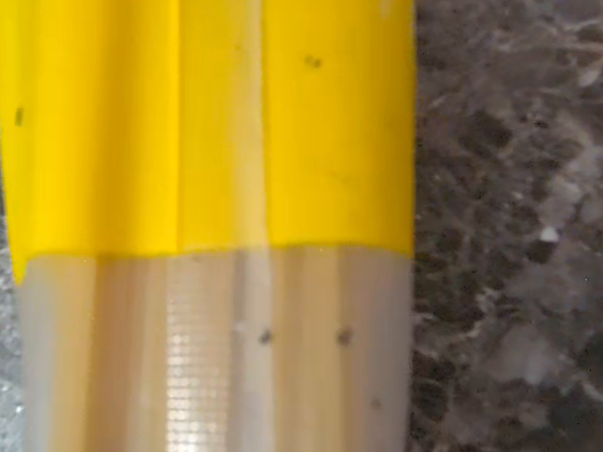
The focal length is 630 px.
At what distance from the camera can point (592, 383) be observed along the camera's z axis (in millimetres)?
124

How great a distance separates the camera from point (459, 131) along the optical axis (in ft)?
0.415

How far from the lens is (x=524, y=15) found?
0.127 metres

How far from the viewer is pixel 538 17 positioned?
0.416ft

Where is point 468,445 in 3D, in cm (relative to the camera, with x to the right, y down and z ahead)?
(3.0, 3.8, 12.4)

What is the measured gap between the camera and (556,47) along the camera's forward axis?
12.7 centimetres

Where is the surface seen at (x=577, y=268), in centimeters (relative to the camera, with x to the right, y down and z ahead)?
(4.9, 0.7, 12.5)

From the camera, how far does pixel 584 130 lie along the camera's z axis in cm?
12.6

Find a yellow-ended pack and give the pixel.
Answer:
(191, 20)

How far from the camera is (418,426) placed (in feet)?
0.409

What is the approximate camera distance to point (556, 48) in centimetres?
12.7
